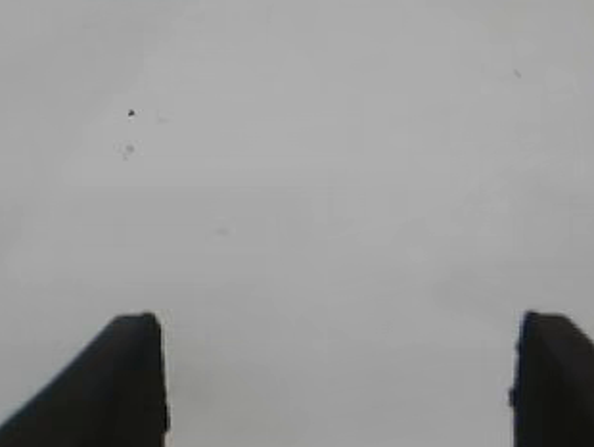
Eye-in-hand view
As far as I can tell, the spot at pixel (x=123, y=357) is 0.108 meters from the camera.
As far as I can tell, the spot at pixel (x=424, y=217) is 0.395 meters from the camera.
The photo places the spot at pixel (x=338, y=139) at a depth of 0.416 meters.
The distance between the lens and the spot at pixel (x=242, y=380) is 0.363 meters.
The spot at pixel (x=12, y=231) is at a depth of 0.401 meters.
